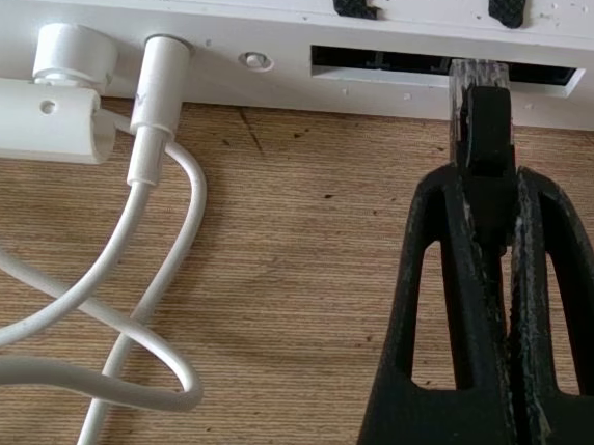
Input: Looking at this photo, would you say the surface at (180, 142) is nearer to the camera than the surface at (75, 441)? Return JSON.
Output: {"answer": false}
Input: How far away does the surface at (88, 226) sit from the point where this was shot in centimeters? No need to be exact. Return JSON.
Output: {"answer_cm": 15}
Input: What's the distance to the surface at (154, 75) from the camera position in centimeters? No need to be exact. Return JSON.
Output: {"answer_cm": 13}
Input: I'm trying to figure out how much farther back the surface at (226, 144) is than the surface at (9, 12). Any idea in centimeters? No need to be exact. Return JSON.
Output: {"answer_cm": 2}
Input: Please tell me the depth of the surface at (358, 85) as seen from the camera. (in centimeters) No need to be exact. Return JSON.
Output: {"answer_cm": 14}
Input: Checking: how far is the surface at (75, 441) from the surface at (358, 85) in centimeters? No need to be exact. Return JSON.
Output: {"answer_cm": 9}
